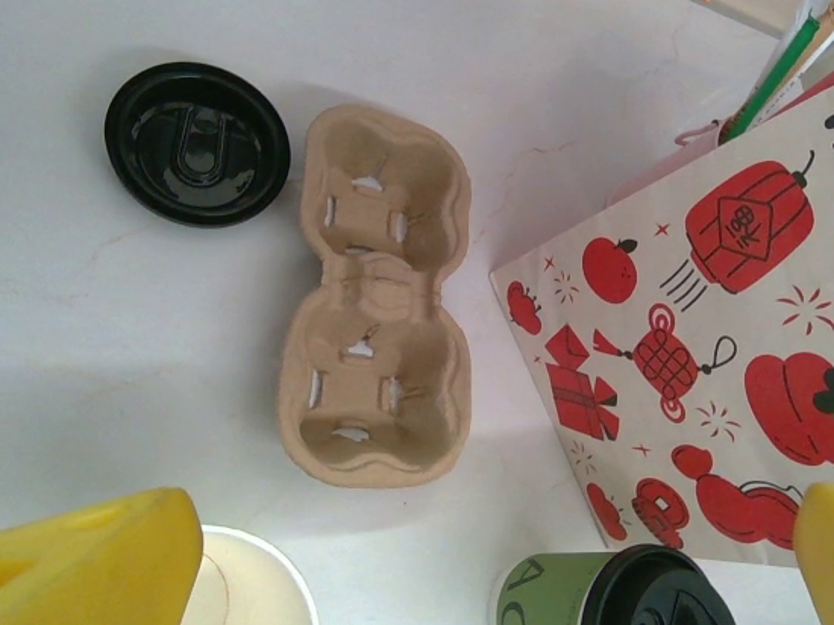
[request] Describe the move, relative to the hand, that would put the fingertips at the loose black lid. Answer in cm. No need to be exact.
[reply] 16 cm left, 1 cm up, 26 cm forward.
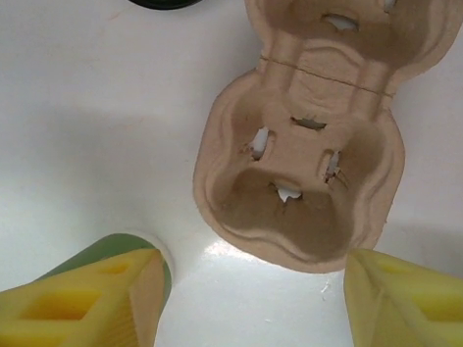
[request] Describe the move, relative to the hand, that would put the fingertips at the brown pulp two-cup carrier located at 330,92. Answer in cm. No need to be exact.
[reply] 4 cm right, 0 cm up, 12 cm forward.
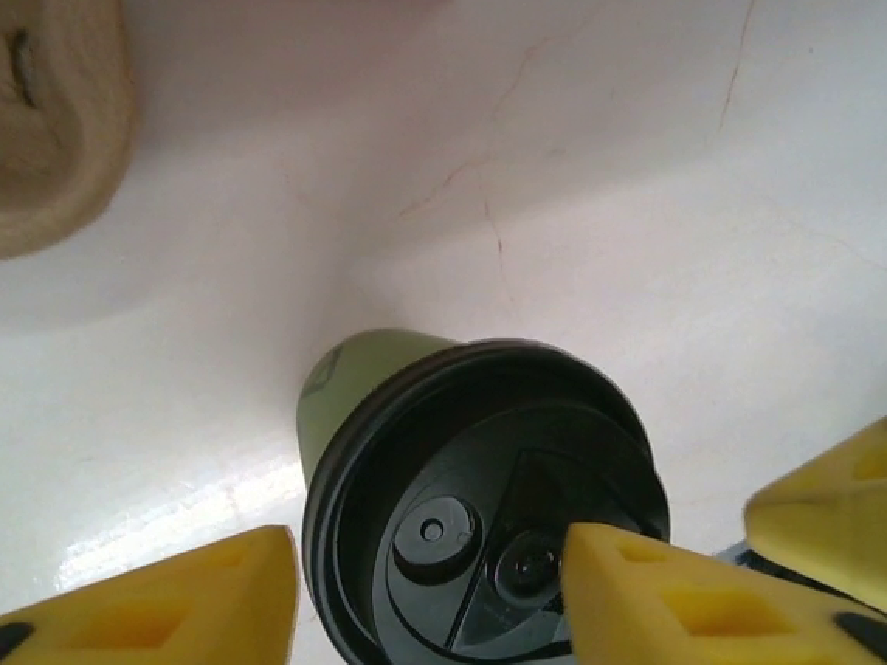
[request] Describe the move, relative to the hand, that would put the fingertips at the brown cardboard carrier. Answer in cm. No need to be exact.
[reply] 12 cm left, 5 cm up, 12 cm forward.
